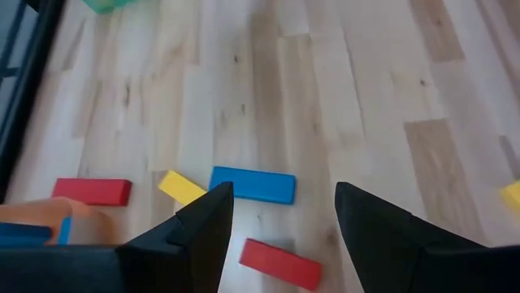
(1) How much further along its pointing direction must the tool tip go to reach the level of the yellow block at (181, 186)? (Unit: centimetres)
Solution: Approx. 16 centimetres.
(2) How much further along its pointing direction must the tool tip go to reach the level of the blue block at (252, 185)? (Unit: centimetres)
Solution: Approx. 15 centimetres.
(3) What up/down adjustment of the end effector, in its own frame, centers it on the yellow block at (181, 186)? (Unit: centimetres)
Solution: 8 centimetres down.
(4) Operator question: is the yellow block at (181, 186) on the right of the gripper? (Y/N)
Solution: N.
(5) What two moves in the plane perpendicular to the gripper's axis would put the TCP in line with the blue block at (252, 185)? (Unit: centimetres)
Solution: 2 centimetres left and 8 centimetres down.
